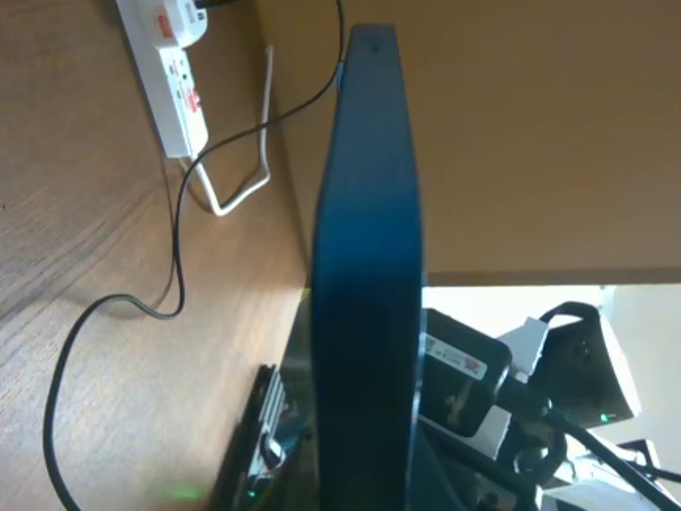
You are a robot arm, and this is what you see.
Input: What's the length of the vector from the spot at (481,19) to the spot at (180,170)?
A. 501 millimetres B. 280 millimetres
Output: A
Input: Please estimate how far the spot at (450,417) lies from the spot at (414,38).
A. 1052 millimetres B. 693 millimetres
Output: B
Input: What's farther from the viewpoint: the spot at (414,38) or the spot at (138,486)?
A. the spot at (414,38) B. the spot at (138,486)
Output: A
Input: Give me the direct distance from the spot at (265,163) to the spot at (443,110).
A. 167 millimetres B. 300 millimetres
Output: B
Input: Camera distance of the spot at (481,19)?
A. 741 millimetres B. 209 millimetres C. 393 millimetres
Output: A
Input: which one is more distant the spot at (443,110) or the spot at (180,170)
A. the spot at (443,110) B. the spot at (180,170)
Output: A
Input: How far is the spot at (450,417) from where the picture was taken?
A. 65 millimetres B. 381 millimetres C. 211 millimetres D. 117 millimetres
Output: C
Input: The spot at (265,163): less than 1000 millimetres from camera?
A. No B. Yes
Output: B
